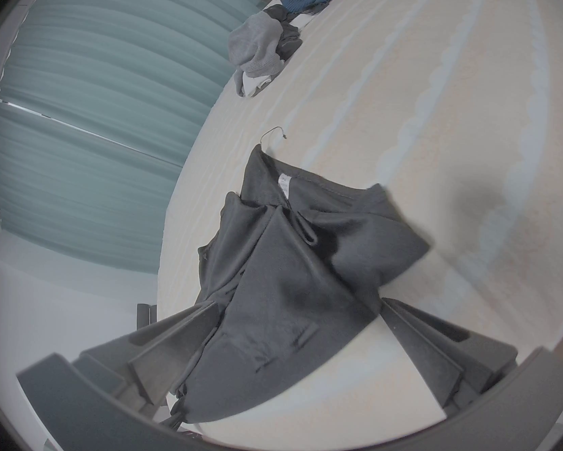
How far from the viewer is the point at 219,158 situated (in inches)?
16.39

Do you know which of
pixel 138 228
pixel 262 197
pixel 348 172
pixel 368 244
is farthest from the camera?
pixel 138 228

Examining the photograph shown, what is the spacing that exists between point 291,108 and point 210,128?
27.45 inches

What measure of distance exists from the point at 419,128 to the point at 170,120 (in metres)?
1.71

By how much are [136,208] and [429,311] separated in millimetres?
2200

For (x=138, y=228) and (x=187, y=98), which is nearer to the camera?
(x=187, y=98)

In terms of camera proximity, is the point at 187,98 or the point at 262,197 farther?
the point at 187,98

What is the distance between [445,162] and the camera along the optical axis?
7.3 centimetres

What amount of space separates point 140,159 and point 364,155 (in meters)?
1.85

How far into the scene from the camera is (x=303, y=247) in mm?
117

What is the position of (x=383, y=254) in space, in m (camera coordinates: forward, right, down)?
(0.086, 0.055, 0.016)

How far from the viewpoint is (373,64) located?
0.12 meters

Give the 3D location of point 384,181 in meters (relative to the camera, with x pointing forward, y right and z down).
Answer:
(0.104, 0.069, -0.029)

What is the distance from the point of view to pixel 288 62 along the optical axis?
27.6 cm

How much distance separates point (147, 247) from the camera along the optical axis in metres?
1.92

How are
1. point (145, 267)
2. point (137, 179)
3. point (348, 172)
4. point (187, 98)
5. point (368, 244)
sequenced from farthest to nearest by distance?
point (145, 267), point (137, 179), point (187, 98), point (348, 172), point (368, 244)

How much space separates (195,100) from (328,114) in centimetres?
155.3

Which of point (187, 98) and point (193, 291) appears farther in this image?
point (187, 98)

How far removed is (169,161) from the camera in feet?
4.59

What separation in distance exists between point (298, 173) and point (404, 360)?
0.17 meters

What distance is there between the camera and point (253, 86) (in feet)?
1.06

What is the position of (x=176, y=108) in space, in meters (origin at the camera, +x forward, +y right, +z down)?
(1.145, -0.877, -0.944)

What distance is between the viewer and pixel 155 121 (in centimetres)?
113.9
